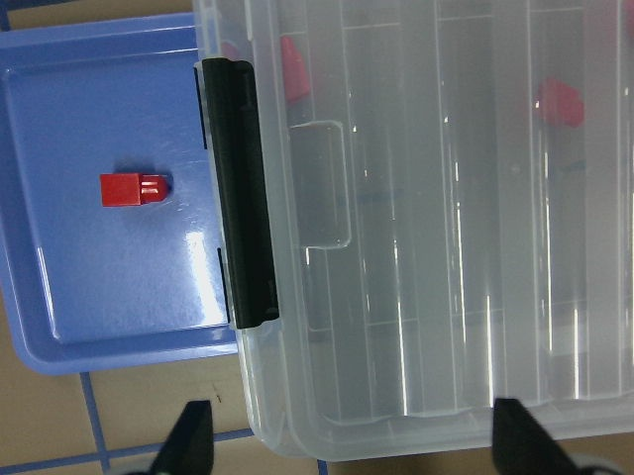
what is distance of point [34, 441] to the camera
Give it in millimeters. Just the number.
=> 503
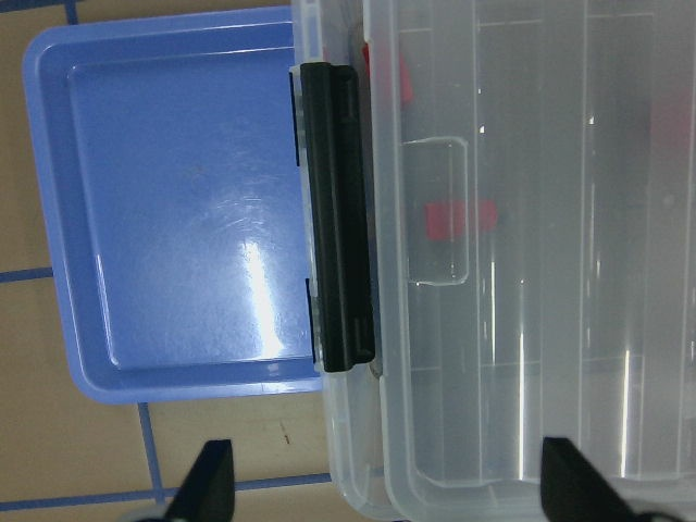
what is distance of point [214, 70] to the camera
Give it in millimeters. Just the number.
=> 446
